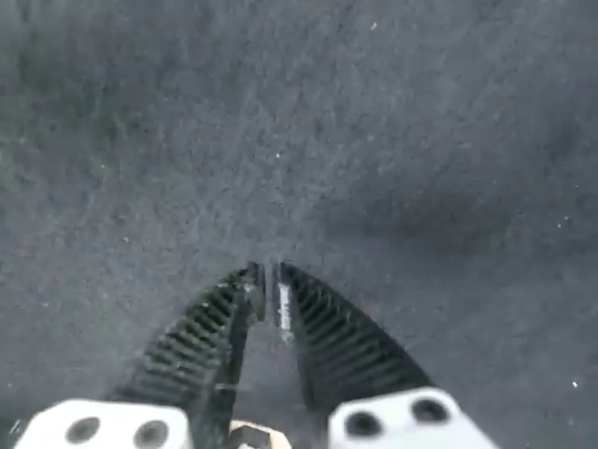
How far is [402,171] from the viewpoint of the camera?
0.434 ft

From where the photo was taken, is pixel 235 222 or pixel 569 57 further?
pixel 235 222

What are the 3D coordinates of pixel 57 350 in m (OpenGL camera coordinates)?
(-0.097, -0.054, -0.174)

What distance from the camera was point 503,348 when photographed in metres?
0.164

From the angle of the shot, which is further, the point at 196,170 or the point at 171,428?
the point at 196,170

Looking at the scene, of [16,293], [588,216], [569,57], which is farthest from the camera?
[16,293]

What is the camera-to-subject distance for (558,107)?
0.398 feet

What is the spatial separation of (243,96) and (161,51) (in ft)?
0.083

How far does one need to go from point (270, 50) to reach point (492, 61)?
6.1cm

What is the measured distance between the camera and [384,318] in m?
0.160

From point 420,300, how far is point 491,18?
93 mm

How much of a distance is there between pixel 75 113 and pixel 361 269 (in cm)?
10.4

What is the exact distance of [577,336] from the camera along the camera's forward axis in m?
0.160

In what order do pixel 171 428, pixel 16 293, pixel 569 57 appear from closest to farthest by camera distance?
pixel 171 428 < pixel 569 57 < pixel 16 293

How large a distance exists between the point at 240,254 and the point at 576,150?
11.0 centimetres

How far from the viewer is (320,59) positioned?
0.118 metres

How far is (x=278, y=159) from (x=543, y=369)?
0.441 feet

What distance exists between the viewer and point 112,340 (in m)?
0.170

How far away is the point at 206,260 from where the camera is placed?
151 mm

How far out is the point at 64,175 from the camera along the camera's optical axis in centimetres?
13.7

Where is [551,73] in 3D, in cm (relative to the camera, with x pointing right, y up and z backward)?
(7.1, 4.0, -11.7)

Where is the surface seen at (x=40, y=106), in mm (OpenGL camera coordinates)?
(-76, 33, -127)
